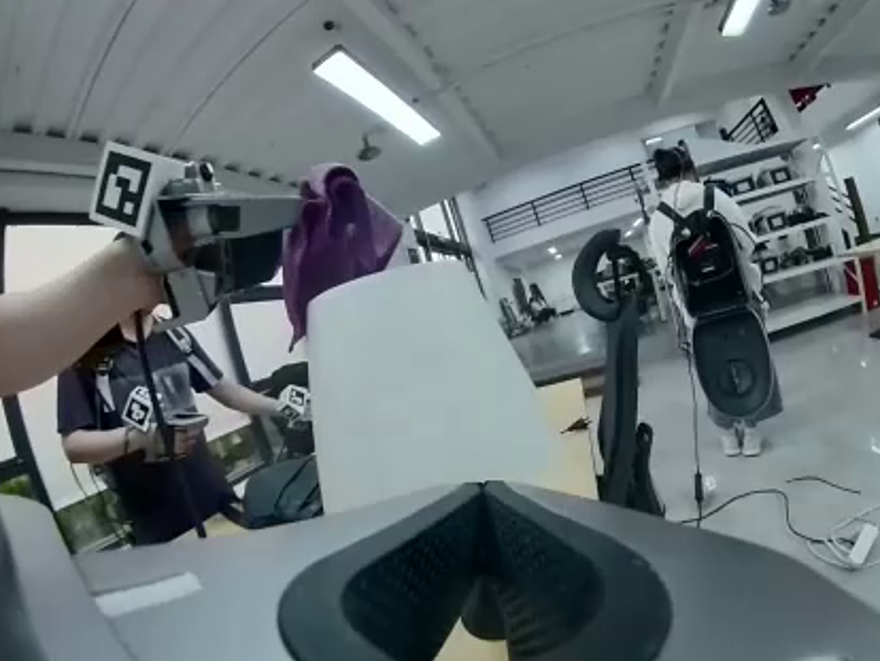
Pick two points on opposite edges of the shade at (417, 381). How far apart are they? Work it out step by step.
True size: about 15.1 cm
Edge pixels: (313, 398), (521, 365)
Size in the image = sqrt((521 - 313)^2 + (398 - 365)^2) = 211 px
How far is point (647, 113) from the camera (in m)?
3.011
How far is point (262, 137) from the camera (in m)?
2.004
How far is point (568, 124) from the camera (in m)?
3.248
